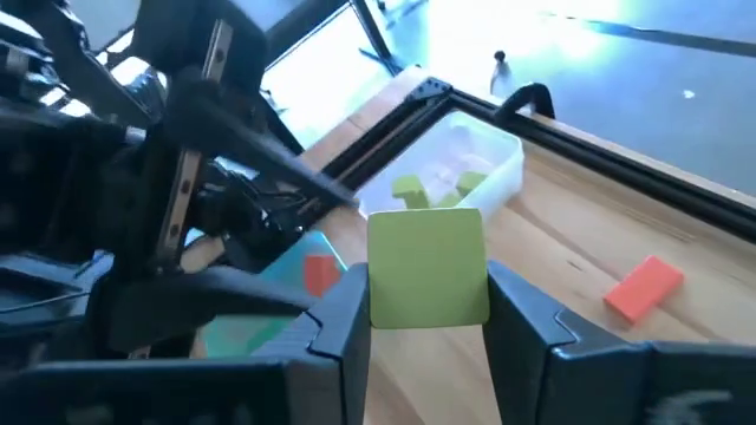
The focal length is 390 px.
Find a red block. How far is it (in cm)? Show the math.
Location: (644, 289)
Edge pixels: (618, 313), (673, 264)
Size in the image = sqrt((673 - 618)^2 + (313 - 264)^2) = 74 px
Real size: about 6.6 cm
Distance = focal length * real size / size in the image = 390 * 6.6 / 74 = 34.8 cm
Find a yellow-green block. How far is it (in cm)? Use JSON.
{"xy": [427, 266], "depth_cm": 9.8}
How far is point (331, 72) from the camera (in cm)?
290.4
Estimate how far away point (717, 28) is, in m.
1.606
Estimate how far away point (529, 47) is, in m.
2.071
